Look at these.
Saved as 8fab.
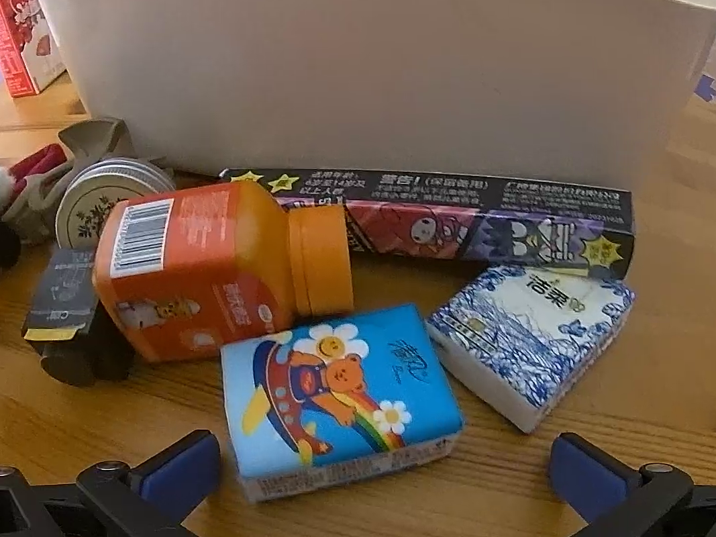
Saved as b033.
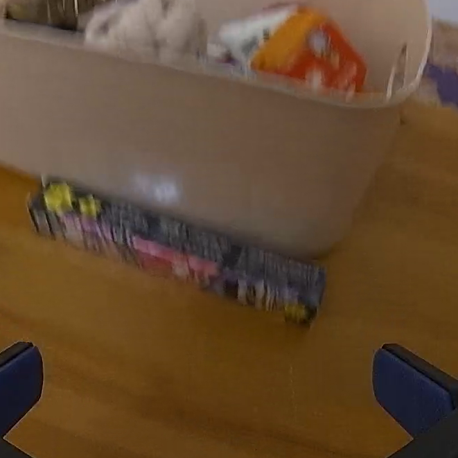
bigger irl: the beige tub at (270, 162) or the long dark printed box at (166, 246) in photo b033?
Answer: the beige tub
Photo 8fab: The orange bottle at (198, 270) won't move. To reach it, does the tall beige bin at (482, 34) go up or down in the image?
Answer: down
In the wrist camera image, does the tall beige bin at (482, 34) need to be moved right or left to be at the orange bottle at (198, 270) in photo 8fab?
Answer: left
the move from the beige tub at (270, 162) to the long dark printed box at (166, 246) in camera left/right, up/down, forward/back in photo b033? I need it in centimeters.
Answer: left by 4.7 cm, down by 3.7 cm, forward by 2.3 cm
